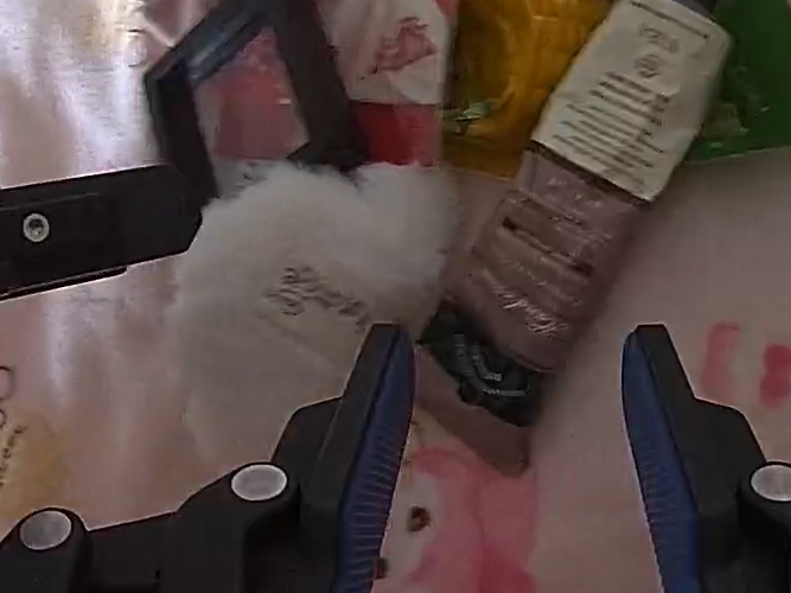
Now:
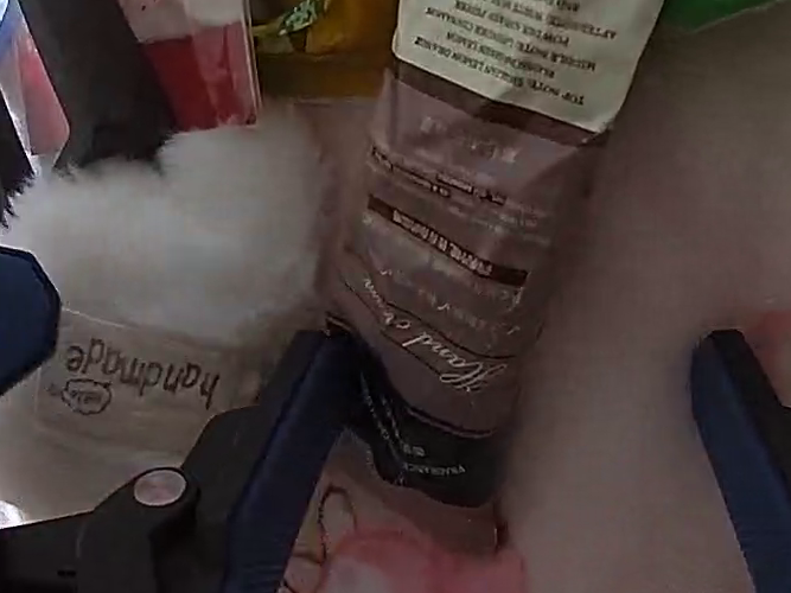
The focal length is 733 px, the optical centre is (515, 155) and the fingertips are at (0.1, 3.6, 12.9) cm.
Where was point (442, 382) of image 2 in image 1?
[528, 330]
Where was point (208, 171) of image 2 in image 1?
[388, 189]
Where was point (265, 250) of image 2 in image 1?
[413, 247]
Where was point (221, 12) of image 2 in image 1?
[423, 96]
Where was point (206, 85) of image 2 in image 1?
[401, 137]
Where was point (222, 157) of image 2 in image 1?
[400, 183]
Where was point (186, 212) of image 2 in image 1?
[370, 210]
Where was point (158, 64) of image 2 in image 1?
[362, 116]
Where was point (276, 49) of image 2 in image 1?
[448, 127]
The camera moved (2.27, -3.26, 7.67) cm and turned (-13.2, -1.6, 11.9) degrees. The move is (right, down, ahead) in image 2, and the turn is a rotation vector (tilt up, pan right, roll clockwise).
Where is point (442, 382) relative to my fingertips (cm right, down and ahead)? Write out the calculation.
Match in image 1: (528, 330)
Lens distortion: small
Without the rotation = (528, 330) rotated by (13.2, 1.6, -11.9) degrees = (565, 151)
Parallax in y = 151 − 382 = -231 px
Pixels from centre = 151 − 155 = -4 px
Depth = (focal length × move down − pixels from centre × move ahead) / parallax = (733 × (-3.26) − (-4) × 7.67) / (-231) = (-2389.58 − (-30.68)) / (-231) = -2358.9 / (-231) = 10.2 cm
Right of the camera ≈ -1.1 cm
Down from the camera ≈ 3.3 cm
From the fingertips = (right, down, depth) − fingertips = (-1.1, 3.3, 10.2) − (0.1, 3.6, 12.9) = (-1.2, -0.3, -2.7) cm
Would closing now pinch that exact spot? maybe
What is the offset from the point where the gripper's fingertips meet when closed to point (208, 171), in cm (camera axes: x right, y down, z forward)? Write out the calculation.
Match in image 1: (388, 189)
Lens distortion: too large to triangulate
Depth ≈ 11.9 cm
Right of the camera ≈ -5.3 cm
Down from the camera ≈ 0.3 cm
From the fingertips = (right, down, depth) − fingertips = (-5.3, 0.3, 11.9) − (0.1, 3.6, 12.9) = (-5.4, -3.3, -1.0) cm
Would closing now pinch that exact spot? no
